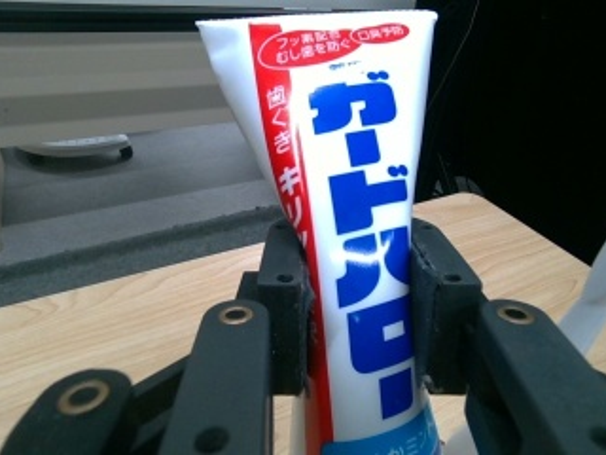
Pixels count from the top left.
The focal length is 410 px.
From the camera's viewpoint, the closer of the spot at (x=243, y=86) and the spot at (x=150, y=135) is the spot at (x=243, y=86).
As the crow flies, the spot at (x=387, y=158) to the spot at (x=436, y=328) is 36 mm.
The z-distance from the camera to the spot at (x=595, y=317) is 90 mm.
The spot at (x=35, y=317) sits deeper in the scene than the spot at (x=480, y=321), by 246 mm.
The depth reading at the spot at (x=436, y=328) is 78 mm.
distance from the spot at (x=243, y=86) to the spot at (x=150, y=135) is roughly 1908 mm
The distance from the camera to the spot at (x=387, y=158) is 86 mm.
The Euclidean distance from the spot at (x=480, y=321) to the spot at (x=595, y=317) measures 39 mm.
